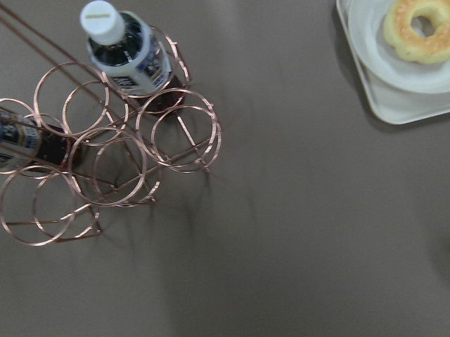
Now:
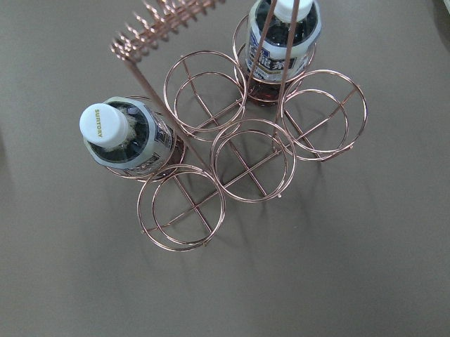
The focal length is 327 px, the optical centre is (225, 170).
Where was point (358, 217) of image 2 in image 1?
[239, 230]
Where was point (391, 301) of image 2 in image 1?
[259, 314]
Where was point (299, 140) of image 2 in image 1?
[191, 151]
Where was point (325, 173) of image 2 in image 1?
[212, 185]
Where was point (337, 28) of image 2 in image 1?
[241, 47]
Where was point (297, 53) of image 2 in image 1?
[131, 73]
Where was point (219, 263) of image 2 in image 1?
[104, 262]
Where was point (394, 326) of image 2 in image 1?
out of view
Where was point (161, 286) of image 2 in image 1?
[49, 277]
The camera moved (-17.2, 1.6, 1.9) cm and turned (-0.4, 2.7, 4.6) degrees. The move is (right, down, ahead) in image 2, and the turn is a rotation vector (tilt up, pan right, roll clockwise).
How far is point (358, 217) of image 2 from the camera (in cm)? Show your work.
Same point in image 1: (239, 230)
Lens distortion: small
Corrected for the turn = (239, 230) rotated by (0.4, -2.7, -4.6) degrees = (228, 227)
Parallax in x = 228 - 358 = -130 px
Pixels from centre = 228 - 225 = 3 px
Depth = (focal length × move right - pixels from centre × move ahead) / parallax = (327 × (-17.2) - 3 × 1.9) / (-130) = (-5624.4 - 5.7) / (-130) = -5630.1 / (-130) = 43.3 cm
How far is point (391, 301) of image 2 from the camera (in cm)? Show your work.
Same point in image 1: (259, 314)
Lens distortion: small
Corrected for the turn = (259, 314) rotated by (0.4, -2.7, -4.6) degrees = (255, 308)
Parallax in x = 255 - 391 = -136 px
Pixels from centre = 255 - 225 = 30 px
Depth = (focal length × move right - pixels from centre × move ahead) / parallax = (327 × (-17.2) - 30 × 1.9) / (-136) = (-5624.4 - 57) / (-136) = -5681.4 / (-136) = 41.8 cm
